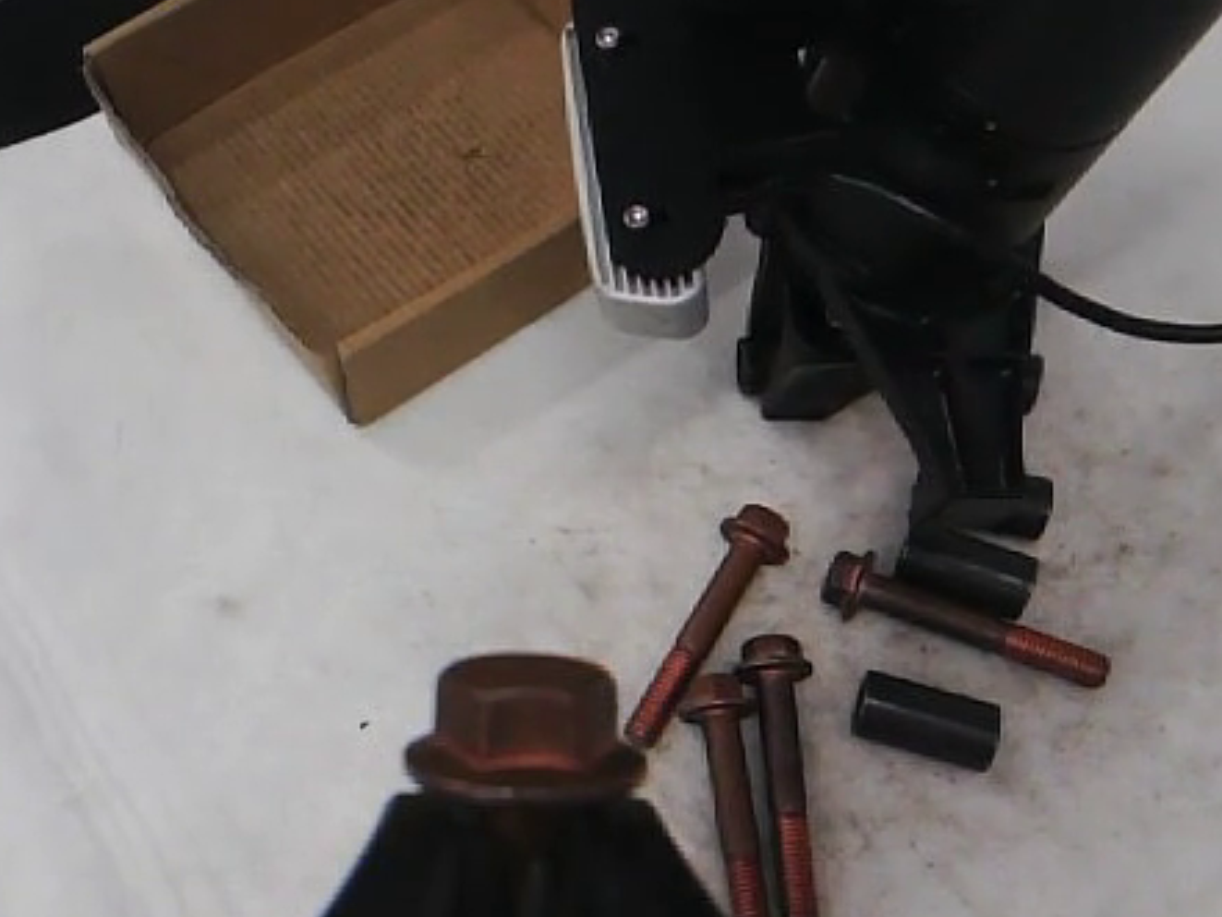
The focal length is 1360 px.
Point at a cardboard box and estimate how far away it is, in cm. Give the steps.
Position in the image: (356, 156)
Endpoints: (207, 248), (555, 30)
Span in the image = √((555 − 207)² + (248 − 30)²) = 411 px
Actual span ≈ 14.8 cm
Distance from the camera = focal length × actual span ÷ span in the image = 1360 × 14.8 ÷ 411 = 49.0 cm
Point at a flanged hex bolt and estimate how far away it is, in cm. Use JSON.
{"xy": [525, 729], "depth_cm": 11.3}
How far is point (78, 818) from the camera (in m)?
0.359
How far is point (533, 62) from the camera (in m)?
0.479
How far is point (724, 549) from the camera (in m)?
0.387
